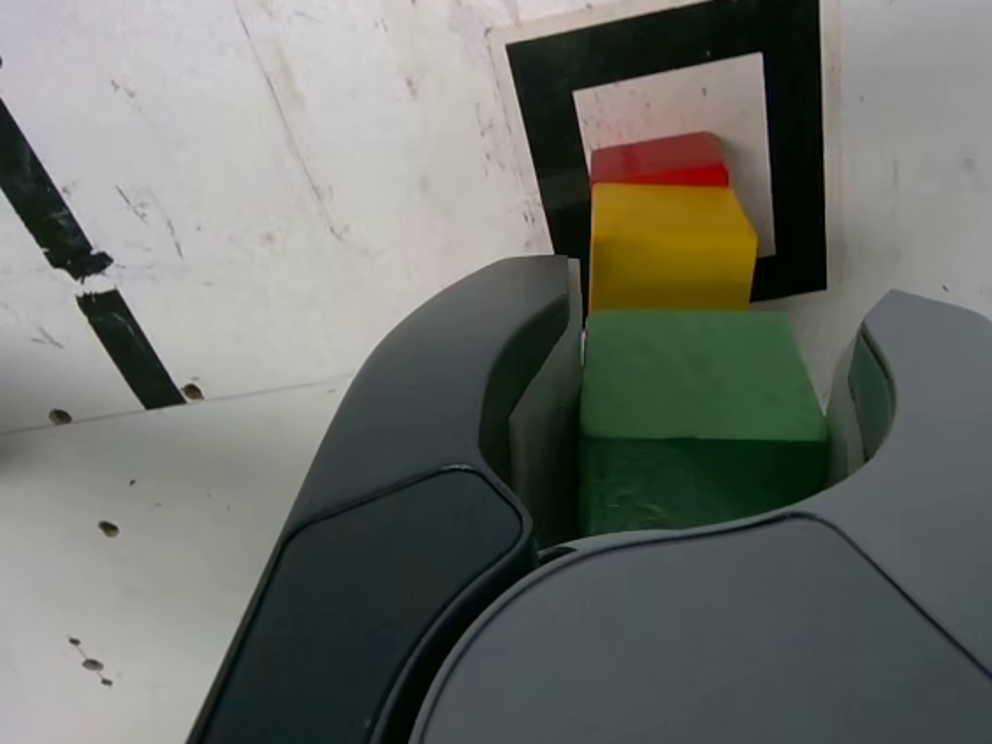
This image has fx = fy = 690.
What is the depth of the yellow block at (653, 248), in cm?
17.1
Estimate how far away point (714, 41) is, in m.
0.213
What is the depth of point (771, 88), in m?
0.220
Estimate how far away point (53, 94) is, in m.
0.228
